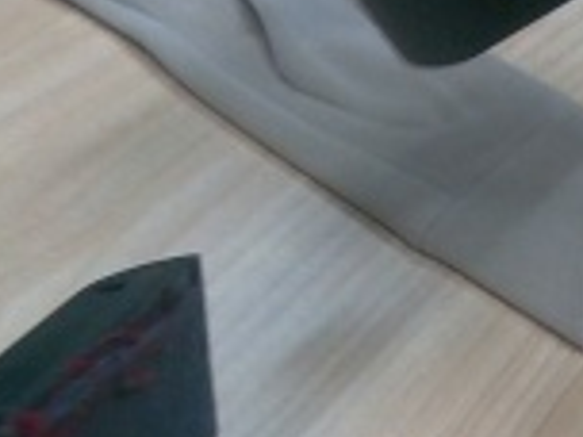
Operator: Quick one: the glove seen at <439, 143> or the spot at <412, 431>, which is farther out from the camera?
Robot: That would be the glove seen at <439, 143>.
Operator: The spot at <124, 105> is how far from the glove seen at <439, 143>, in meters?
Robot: 0.10 m or so.
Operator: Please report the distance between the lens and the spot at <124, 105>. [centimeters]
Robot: Depth: 27 cm.
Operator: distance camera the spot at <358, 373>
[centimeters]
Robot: Roughly 21 cm.
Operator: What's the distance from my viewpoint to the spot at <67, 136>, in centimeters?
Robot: Estimated at 26 cm.
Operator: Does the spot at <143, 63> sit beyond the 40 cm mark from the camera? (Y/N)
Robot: N
